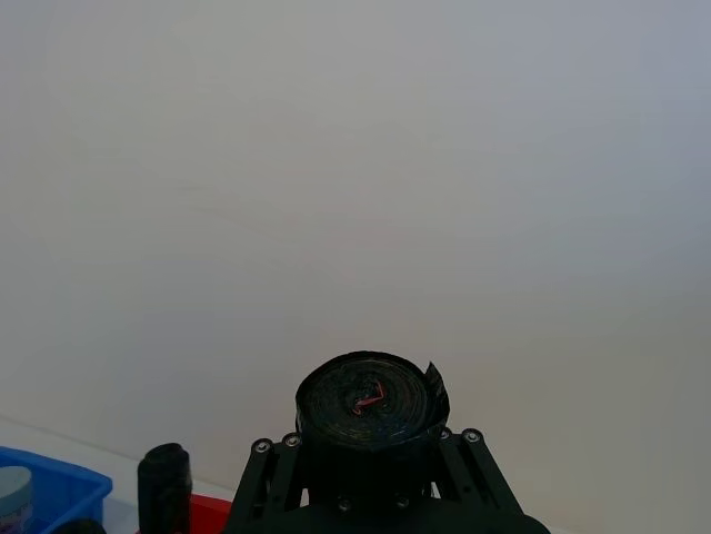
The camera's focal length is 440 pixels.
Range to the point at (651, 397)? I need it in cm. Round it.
39
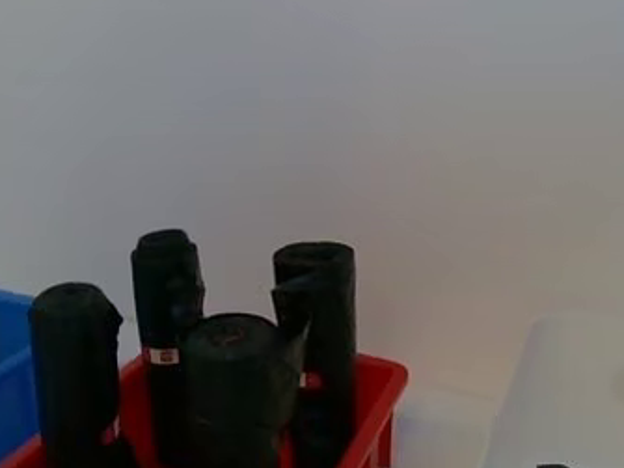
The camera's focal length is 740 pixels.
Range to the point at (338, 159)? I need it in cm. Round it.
56
